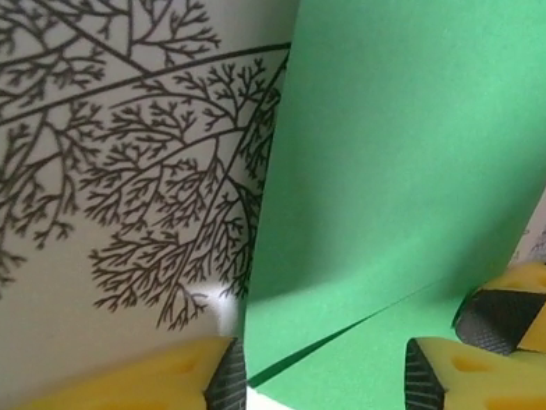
- viewer distance to the spot at pixel x=489, y=317: 15 centimetres
- the spot at pixel x=244, y=255 z-depth: 9 centimetres
- the spot at pixel x=358, y=77 depth from viewpoint: 9 centimetres
- the spot at pixel x=500, y=162 distance from lens: 13 centimetres
- the spot at pixel x=144, y=310 z-depth: 8 centimetres
- real distance the spot at pixel x=489, y=317 to the spot at pixel x=144, y=310: 11 centimetres
- the spot at pixel x=2, y=352 depth (from camera): 7 centimetres
- the spot at pixel x=294, y=32 camera range: 8 centimetres
